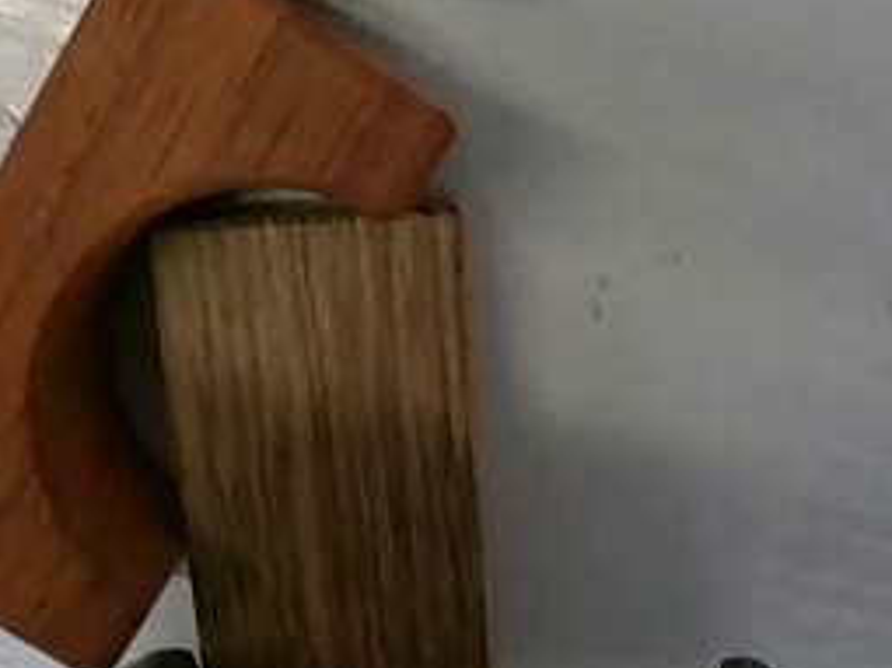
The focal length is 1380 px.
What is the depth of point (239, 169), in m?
0.112
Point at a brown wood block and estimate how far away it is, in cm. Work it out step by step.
Position in the image: (313, 323)
Endpoints: (182, 502), (475, 483)
Size in the image = sqrt((475 - 182)**2 + (502 - 483)**2) = 294 px
True size ~ 2.9 cm
Distance from the camera = focal length * true size / size in the image = 1380 * 2.9 / 294 = 13.6 cm
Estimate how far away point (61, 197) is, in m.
0.113
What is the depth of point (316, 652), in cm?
14.0
